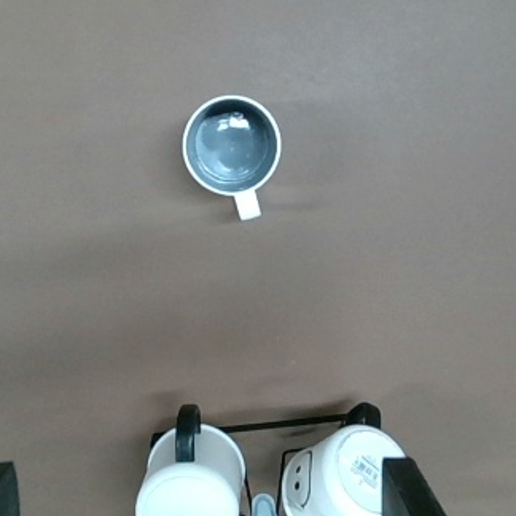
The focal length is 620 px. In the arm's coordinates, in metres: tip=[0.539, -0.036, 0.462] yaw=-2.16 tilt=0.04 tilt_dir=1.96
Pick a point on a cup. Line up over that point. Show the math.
Cup: at (231, 147)
Where the gripper would land: (236, 236)
Offset right in the picture ≈ -0.003 m
Offset up in the picture ≈ 0.089 m
Picture right, in the arm's axes = (cos(yaw), sin(yaw)) = (cos(-2.16), sin(-2.16)) = (-0.556, -0.831)
Picture up, in the arm's axes = (-sin(yaw), cos(yaw)) = (0.831, -0.556)
Move = offset right × picture right + offset up × picture up = -0.003 × (-0.556, -0.831) + 0.089 × (0.831, -0.556) = (0.076, -0.047) m
Goal = tip + move = (0.539, -0.036) + (0.076, -0.047) = (0.615, -0.083) m
Length of the move = √(0.076² + (-0.047)²) = 0.089 m
Lined up already (within 0.02 m)? 0.089 ≥ 0.02, so no
